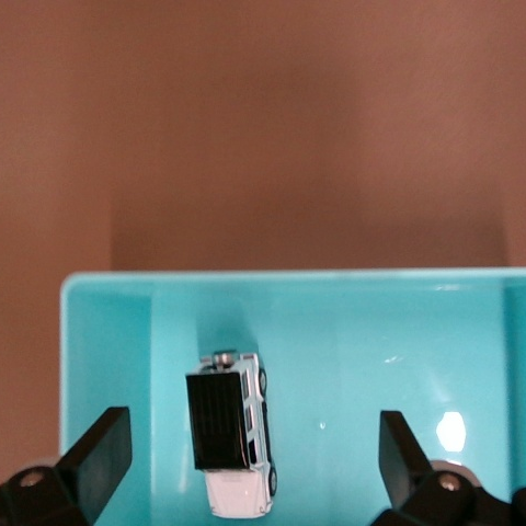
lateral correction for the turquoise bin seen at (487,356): Right.
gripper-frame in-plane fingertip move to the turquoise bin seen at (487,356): 16.5 cm to the right / 2.8 cm down.
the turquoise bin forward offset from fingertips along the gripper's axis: 15.3 cm.
